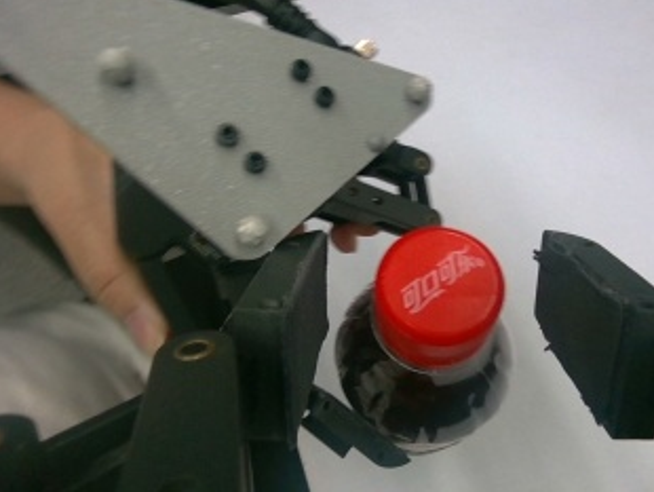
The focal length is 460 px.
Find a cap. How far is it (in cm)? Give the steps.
Pixel: (435, 281)
Edges: (413, 367), (458, 231)
Span in pixels = √((458 − 413)² + (367 − 231)²) = 143 px
Physical span ≈ 3.0 cm
Distance = focal length × physical span / span in pixels = 460 × 3.0 / 143 = 9.7 cm
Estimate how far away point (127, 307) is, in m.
0.131
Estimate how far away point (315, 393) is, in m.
0.134
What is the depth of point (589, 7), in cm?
44.1
